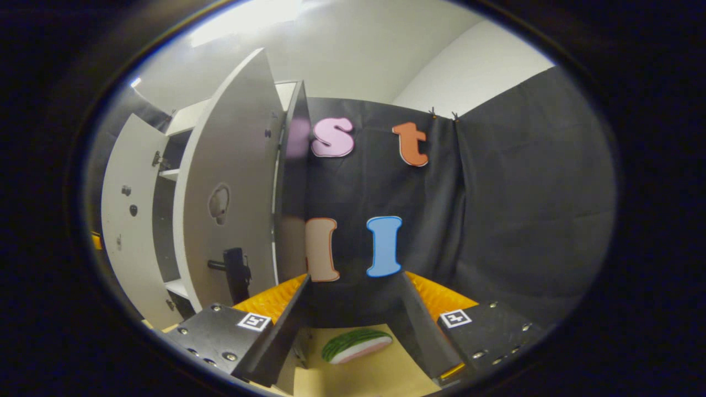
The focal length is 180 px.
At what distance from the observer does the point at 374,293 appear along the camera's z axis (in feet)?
2.380

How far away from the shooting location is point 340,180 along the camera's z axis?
2.437 feet

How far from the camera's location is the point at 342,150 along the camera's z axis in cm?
75.6

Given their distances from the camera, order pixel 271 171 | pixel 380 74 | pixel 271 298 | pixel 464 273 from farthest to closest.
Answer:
1. pixel 380 74
2. pixel 464 273
3. pixel 271 171
4. pixel 271 298

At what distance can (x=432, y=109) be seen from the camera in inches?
34.58

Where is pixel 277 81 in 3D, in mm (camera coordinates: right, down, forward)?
(-244, -437, 399)

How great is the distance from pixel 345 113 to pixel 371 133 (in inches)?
7.11

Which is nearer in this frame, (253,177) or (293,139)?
(253,177)

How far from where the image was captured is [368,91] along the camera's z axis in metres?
1.783

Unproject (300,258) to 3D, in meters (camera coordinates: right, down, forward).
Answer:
(-0.183, 0.217, 0.558)

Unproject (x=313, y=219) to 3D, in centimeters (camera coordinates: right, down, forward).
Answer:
(-16.6, 7.8, 71.2)

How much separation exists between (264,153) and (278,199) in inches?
4.49

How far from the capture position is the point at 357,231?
73.6 centimetres

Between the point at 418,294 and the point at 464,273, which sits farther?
the point at 464,273

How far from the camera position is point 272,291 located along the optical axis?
10.8cm

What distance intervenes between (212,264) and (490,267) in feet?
3.058

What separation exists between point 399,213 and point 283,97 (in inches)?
26.59

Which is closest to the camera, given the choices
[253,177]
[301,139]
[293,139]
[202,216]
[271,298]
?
[271,298]

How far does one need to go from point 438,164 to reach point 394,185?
0.930 feet

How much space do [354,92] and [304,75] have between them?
2.258 ft

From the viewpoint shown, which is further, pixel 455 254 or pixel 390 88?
pixel 390 88

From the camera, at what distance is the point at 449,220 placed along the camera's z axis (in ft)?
2.587

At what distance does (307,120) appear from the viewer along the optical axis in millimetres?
602
